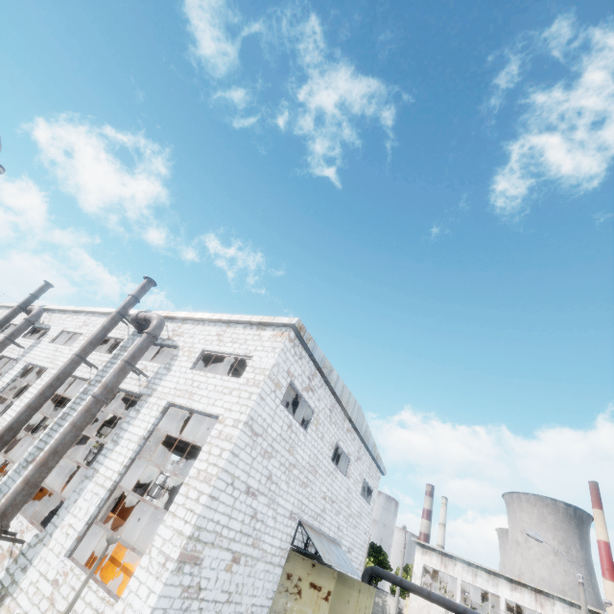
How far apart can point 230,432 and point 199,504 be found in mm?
2107

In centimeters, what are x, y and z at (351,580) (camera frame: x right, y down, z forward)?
(239, 1468, 1645)

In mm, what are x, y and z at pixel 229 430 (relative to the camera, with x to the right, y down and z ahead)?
(-2575, 4110, 10234)

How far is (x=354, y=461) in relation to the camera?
19.3 metres

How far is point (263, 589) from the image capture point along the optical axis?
11398 millimetres

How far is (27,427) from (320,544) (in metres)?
16.0

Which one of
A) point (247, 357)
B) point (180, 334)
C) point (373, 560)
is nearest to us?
point (247, 357)

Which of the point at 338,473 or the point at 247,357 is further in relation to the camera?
the point at 338,473

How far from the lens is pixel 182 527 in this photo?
8594 mm

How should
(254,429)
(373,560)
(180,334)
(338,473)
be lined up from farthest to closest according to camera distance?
(373,560), (338,473), (180,334), (254,429)

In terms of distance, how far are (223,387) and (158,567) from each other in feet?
17.3

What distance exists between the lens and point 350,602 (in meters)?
16.0

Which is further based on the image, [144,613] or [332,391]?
[332,391]

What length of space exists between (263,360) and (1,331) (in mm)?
26010

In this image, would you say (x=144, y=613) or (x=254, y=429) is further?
(x=254, y=429)

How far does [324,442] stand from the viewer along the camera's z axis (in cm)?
1556

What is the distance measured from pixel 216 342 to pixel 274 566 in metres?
9.19

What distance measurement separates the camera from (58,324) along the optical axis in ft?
69.8

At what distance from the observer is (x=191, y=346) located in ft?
46.3

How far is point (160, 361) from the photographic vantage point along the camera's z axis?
22.5m

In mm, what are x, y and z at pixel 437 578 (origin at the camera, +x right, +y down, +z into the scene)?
(20715, 42872, 48562)

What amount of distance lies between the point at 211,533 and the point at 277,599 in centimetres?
588

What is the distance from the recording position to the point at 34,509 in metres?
15.2
